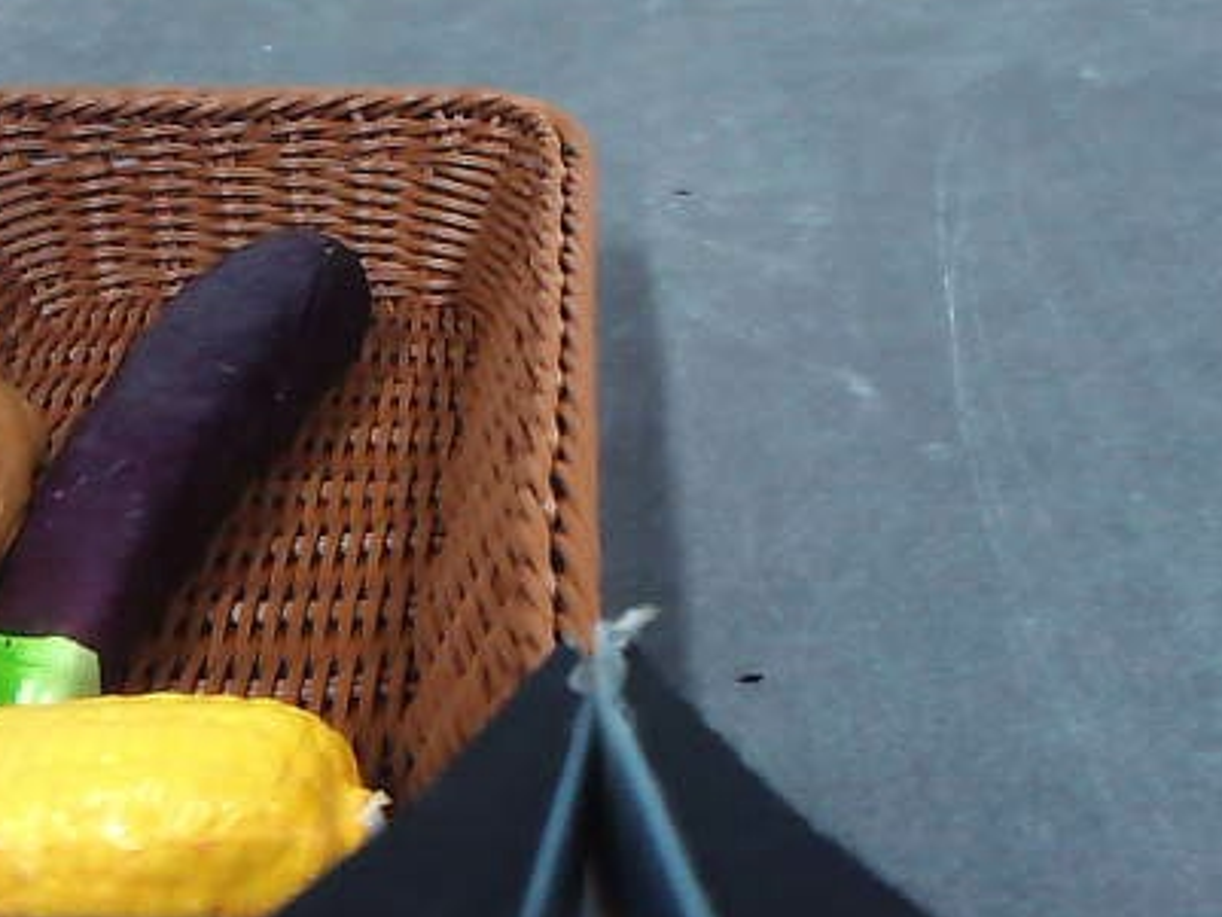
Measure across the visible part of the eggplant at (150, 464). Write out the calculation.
Real span ~ 3.6 cm
Edges: (85, 417), (223, 517)
Span in pixels = sqrt((223 - 85)**2 + (517 - 417)**2) = 170 px
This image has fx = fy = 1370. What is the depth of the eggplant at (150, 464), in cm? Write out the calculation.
Distance = focal length * real span / span in pixels = 1370 * 3.6 / 170 = 29.0 cm
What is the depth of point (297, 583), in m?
0.308
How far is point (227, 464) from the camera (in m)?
0.304
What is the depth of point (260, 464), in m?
0.322
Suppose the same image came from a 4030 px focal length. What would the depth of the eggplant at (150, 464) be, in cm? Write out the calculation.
Distance = focal length * real span / span in pixels = 4030 * 3.6 / 170 = 85.3 cm
